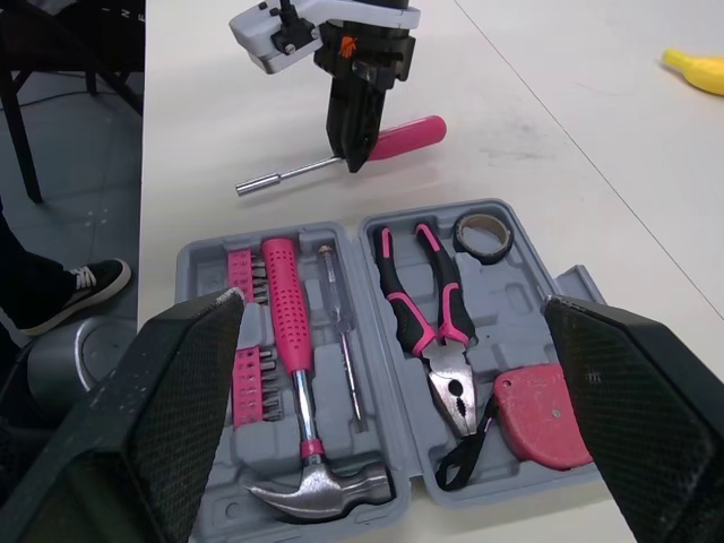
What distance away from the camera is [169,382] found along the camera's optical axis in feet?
0.207

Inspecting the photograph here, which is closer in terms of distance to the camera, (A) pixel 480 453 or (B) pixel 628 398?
(B) pixel 628 398

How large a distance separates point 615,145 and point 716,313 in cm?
18.6

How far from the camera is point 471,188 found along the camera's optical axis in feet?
1.225

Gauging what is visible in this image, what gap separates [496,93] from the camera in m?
0.461

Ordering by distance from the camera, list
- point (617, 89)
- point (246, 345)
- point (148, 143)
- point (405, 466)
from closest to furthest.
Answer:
point (405, 466), point (246, 345), point (148, 143), point (617, 89)

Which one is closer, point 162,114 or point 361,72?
point 361,72

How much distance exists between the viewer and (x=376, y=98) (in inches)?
12.32

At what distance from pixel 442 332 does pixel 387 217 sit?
0.101 m

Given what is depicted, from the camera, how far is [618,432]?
0.243 ft

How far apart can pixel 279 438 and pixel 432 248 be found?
0.160 m

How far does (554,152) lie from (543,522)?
0.314 meters

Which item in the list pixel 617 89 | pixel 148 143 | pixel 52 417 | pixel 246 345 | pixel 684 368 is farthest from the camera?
pixel 617 89

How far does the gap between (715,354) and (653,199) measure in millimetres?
145

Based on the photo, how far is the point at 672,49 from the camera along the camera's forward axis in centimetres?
47.1

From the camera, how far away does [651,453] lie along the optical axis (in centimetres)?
6.6

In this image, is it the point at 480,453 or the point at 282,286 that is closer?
the point at 480,453

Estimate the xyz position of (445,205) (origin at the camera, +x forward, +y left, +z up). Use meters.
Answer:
(0.330, -0.062, 0.051)

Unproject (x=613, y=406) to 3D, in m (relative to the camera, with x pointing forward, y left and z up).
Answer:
(0.075, -0.043, -0.023)

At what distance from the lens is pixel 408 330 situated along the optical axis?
10.81 inches

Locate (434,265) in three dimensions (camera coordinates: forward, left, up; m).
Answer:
(0.306, -0.050, 0.005)

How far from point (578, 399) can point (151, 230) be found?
0.335 metres

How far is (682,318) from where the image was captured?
11.98 inches
